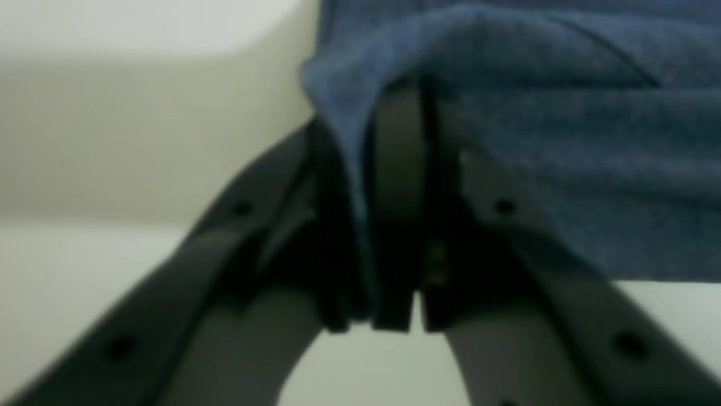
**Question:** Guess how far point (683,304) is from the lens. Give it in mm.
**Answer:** 220 mm

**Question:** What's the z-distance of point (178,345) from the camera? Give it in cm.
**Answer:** 6.5 cm

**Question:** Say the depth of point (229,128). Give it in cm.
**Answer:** 24.4 cm

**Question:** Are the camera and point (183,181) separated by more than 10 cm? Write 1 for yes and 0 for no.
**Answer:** 1

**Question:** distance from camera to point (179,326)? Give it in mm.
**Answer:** 67 mm

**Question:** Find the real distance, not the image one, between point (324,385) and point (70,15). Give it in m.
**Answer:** 0.184 m

